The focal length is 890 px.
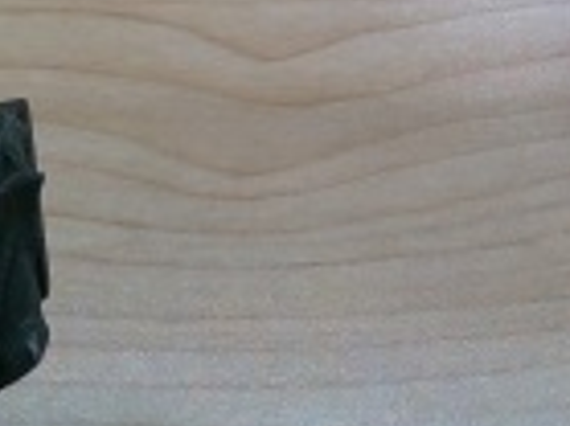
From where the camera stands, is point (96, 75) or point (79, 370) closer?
point (79, 370)

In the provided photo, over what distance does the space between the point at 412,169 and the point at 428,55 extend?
1.02 inches

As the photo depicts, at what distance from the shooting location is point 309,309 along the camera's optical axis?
12.7 cm

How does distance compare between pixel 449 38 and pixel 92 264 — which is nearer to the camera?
pixel 92 264

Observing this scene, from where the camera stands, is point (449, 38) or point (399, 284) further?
point (449, 38)

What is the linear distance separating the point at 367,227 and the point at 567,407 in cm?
3.8

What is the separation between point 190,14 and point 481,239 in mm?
68

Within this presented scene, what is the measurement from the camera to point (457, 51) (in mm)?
155

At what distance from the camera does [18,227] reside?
0.088m

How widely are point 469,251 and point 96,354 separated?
2.16 inches

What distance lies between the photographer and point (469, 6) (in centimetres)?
16.1

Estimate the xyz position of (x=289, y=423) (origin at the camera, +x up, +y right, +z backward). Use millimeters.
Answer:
(-27, 1, -118)

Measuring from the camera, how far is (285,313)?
0.127 m

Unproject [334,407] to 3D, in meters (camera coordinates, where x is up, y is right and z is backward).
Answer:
(-0.025, 0.007, -0.119)

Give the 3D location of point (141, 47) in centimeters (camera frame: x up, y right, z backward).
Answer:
(3.0, -2.5, -15.7)

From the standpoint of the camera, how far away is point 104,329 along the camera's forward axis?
12.6cm

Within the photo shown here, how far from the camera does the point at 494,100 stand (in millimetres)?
148

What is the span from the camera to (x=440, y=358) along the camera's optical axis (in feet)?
0.401

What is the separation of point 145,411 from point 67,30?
0.243 feet

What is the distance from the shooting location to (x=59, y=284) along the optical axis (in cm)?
13.0
